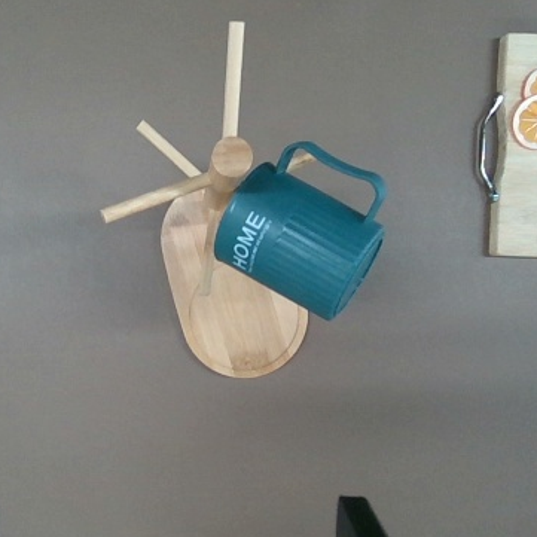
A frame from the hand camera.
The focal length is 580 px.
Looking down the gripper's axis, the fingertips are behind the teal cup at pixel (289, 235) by 0.23 m.
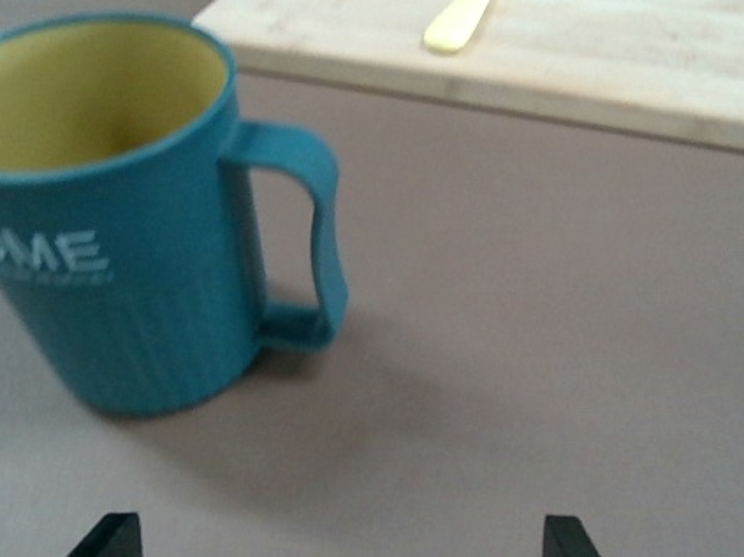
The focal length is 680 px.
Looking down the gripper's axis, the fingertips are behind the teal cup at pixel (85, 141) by 0.07 m.
